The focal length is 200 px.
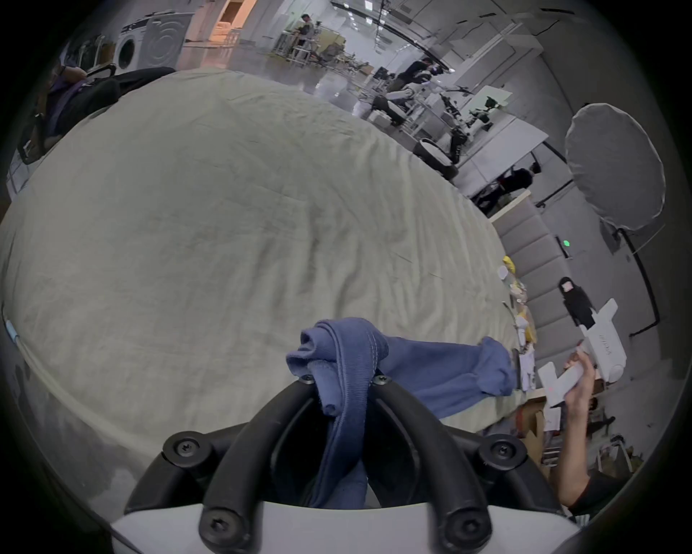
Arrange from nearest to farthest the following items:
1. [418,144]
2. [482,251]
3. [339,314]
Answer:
[339,314] → [482,251] → [418,144]

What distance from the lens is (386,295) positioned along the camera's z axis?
343mm

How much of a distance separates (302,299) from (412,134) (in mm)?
4272

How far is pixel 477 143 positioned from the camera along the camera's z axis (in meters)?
2.644

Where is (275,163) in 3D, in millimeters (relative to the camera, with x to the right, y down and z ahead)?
(-138, -221, 346)

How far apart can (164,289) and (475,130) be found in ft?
10.466

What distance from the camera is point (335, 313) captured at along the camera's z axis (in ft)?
0.908

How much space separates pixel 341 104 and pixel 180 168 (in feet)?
11.444

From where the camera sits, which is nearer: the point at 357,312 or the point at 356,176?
the point at 357,312

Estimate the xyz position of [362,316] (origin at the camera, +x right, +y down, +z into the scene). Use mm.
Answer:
(24, 57, 299)

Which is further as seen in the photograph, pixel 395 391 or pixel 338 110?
pixel 338 110

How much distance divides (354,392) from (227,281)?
20.1 cm

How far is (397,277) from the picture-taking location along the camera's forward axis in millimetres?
379

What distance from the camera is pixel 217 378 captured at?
0.169m

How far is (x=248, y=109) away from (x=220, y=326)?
0.569 meters

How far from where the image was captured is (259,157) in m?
0.333

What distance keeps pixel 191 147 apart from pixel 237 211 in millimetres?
197

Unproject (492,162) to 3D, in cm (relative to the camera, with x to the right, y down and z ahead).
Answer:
(216.9, -171.7, 222.6)

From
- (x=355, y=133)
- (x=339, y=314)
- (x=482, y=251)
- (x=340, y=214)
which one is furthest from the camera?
(x=482, y=251)

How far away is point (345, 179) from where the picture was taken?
1.440ft

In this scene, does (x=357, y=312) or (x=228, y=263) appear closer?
(x=228, y=263)

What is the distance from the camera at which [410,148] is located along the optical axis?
283.7 centimetres

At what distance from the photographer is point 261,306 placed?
0.229 meters
